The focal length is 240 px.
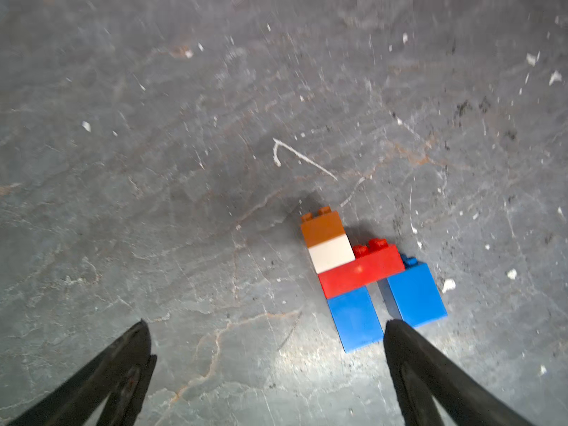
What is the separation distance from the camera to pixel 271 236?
0.221 m

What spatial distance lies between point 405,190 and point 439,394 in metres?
0.171

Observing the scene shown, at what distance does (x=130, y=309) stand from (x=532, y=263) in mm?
353

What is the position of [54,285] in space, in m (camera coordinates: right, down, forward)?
(-0.228, 0.067, 0.226)

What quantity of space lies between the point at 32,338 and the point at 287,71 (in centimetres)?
34.9

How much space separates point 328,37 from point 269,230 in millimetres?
184

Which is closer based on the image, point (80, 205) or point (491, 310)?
point (491, 310)

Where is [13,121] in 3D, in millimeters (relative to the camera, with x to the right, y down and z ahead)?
(-294, -93, 240)

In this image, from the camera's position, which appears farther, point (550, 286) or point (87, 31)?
point (87, 31)

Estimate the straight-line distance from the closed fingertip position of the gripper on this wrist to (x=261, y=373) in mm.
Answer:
145

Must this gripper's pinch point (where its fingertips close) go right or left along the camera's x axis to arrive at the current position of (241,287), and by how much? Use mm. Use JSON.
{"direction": "left", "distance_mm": 33}

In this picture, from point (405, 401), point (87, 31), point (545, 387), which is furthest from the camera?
point (87, 31)

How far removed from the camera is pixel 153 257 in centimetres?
22.4

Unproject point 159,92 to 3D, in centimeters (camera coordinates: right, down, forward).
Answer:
(-12.8, -11.6, 23.5)

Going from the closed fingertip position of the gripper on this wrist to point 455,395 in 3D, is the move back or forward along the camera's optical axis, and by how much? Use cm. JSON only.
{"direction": "back", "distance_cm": 2.8}

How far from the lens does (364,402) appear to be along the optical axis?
20.9cm

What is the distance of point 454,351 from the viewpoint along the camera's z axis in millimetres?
209

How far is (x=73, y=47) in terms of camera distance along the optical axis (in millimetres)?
243

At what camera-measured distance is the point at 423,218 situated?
0.710 ft

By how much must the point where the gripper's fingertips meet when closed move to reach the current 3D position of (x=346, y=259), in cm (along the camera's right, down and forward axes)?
(5.2, -1.5, 8.9)

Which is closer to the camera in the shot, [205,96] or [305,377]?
[305,377]

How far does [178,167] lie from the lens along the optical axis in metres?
0.229

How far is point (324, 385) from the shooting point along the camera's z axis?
21.1 centimetres

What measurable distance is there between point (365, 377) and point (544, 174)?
22.1cm

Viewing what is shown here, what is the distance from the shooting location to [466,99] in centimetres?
22.1

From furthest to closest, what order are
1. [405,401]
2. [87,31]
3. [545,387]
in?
1. [87,31]
2. [545,387]
3. [405,401]

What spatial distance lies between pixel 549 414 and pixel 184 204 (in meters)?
0.341
